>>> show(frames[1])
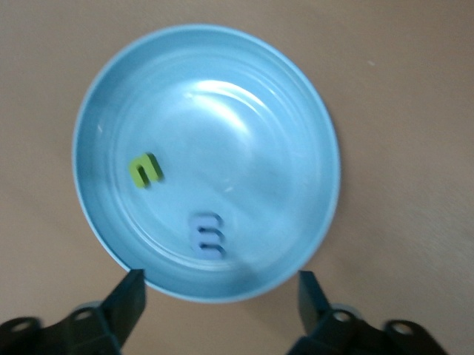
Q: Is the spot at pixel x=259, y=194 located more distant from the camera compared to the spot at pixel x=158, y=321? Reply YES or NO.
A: NO
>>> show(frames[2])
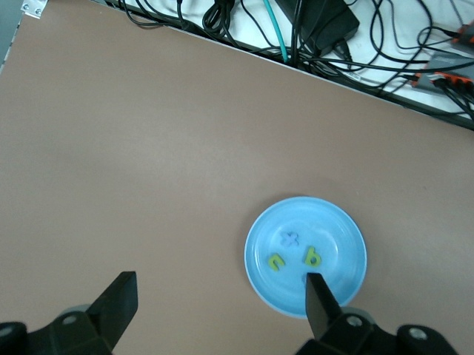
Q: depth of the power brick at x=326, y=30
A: Roughly 0.498 meters.
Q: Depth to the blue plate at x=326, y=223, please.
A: Roughly 0.489 meters from the viewpoint.
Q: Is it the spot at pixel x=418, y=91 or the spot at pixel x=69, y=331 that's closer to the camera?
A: The spot at pixel x=69, y=331, by the look of it.
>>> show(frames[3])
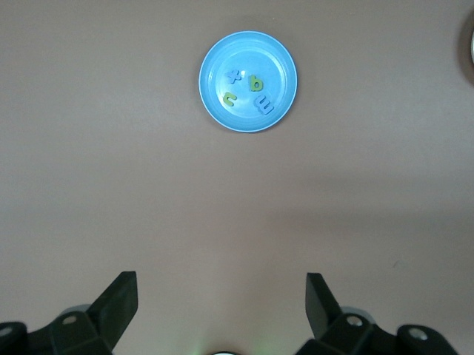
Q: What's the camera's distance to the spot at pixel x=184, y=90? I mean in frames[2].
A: Approximately 0.543 meters.
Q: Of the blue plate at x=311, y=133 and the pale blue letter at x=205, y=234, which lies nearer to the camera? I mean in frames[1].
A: That's the blue plate.
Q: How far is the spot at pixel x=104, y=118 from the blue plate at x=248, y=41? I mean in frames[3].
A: Just about 0.351 meters.
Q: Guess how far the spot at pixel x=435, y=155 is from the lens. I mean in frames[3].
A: Estimated at 0.612 meters.
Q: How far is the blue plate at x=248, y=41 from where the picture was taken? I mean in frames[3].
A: Roughly 0.576 meters.
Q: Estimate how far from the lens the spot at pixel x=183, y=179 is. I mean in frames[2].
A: It's about 0.532 meters away.
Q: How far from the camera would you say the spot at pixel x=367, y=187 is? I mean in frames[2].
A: The spot at pixel x=367, y=187 sits about 0.495 meters away.
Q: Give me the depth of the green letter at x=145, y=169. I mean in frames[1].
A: Somewhere near 0.229 meters.
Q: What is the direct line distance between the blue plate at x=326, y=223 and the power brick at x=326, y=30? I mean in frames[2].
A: Estimated: 0.335 meters.
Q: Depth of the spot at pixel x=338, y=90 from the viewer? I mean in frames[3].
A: It's 0.600 meters away.
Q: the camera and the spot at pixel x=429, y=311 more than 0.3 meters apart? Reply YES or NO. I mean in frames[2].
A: YES
